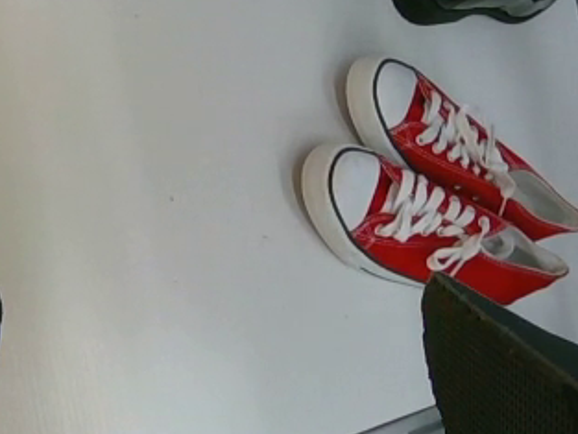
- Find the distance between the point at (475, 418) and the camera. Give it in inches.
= 4.6
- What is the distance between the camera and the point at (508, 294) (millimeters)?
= 658
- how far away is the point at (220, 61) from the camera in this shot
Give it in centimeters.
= 56.3
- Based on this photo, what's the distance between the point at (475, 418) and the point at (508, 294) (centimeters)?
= 56.7
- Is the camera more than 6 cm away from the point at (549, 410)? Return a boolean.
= True
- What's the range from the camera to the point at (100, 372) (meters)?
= 0.473
